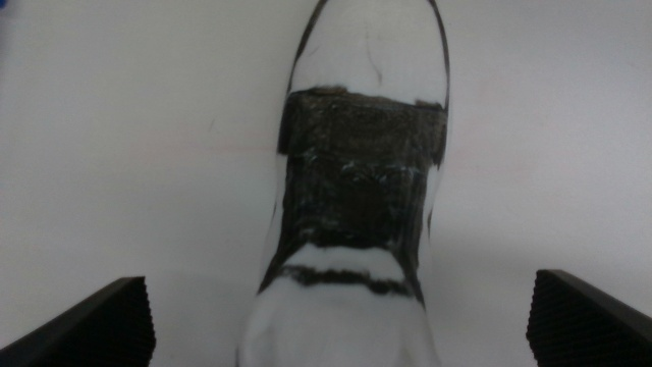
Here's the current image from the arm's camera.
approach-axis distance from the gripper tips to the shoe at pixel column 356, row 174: 0.6 centimetres
